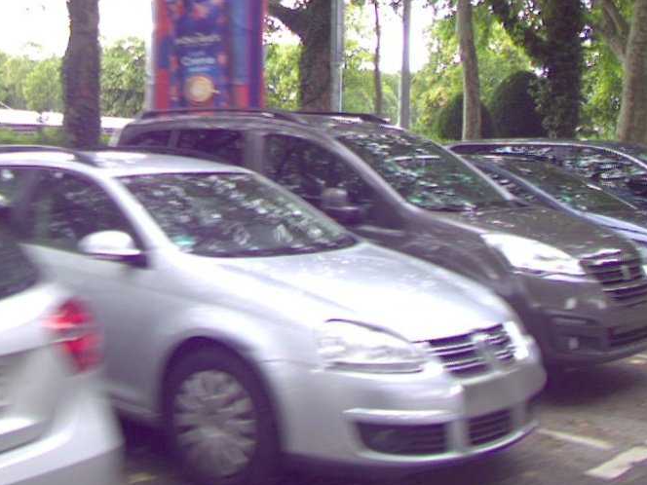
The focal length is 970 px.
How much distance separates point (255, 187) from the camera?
595 cm

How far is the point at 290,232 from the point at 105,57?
13.0 meters

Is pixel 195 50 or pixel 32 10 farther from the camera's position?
pixel 32 10

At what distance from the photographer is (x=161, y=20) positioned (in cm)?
1053

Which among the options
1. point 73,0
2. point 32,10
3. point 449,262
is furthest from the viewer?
point 73,0

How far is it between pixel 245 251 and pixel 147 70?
6388mm

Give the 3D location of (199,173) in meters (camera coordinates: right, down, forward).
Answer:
(-0.69, -0.36, 5.43)

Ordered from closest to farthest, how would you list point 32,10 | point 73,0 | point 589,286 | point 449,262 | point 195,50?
point 449,262, point 589,286, point 195,50, point 32,10, point 73,0

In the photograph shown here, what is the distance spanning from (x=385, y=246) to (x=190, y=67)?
5.58m

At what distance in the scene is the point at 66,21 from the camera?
17040 millimetres

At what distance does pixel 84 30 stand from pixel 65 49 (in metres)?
0.63

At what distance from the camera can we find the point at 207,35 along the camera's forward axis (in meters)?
10.4

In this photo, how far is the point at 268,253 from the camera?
4721 mm

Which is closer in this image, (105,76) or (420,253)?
(420,253)

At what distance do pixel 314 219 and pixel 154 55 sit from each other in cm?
550

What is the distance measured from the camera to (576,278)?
618 cm

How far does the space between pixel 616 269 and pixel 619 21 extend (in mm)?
37315

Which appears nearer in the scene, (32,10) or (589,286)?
(589,286)

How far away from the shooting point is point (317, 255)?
15.9 ft

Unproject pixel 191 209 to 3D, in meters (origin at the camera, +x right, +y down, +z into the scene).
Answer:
(-0.86, -0.19, 6.38)

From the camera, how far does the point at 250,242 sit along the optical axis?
205 inches

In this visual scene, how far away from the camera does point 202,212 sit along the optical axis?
635cm

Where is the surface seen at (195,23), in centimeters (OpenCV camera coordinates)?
(-136, -227, 1037)
